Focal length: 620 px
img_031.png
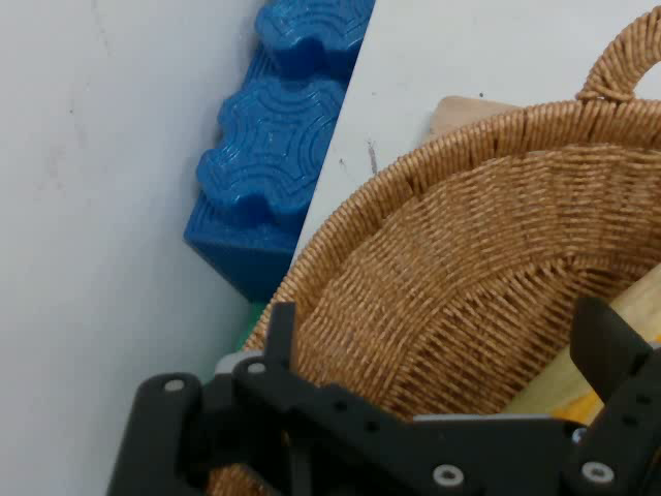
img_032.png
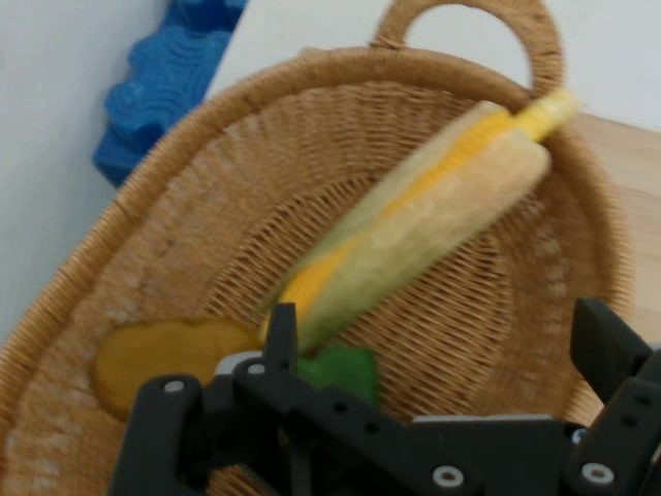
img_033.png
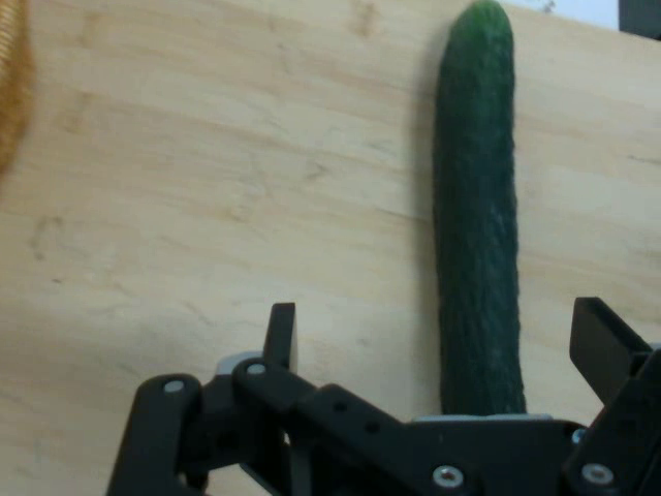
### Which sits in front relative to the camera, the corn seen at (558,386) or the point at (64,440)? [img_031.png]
the corn seen at (558,386)

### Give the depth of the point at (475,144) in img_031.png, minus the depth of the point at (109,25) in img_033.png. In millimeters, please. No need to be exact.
-57 mm

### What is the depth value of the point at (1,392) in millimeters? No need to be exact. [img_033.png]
272 mm

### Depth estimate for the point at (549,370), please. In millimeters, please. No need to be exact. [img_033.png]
293 mm

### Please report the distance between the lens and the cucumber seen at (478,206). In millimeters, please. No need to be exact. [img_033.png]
279 mm

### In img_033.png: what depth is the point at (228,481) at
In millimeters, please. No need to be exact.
268 mm

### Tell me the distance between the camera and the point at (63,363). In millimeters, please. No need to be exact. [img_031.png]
435 mm

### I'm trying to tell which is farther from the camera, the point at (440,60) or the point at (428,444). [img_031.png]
the point at (440,60)

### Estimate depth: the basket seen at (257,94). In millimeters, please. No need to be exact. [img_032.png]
369 mm

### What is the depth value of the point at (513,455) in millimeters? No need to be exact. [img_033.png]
107 mm

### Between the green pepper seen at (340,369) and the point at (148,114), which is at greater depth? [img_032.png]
the point at (148,114)

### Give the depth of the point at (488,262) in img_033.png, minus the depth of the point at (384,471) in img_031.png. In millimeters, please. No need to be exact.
175 mm

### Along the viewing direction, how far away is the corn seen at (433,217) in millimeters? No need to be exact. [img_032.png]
313 mm

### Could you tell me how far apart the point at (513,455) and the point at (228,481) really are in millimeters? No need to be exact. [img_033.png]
188 mm

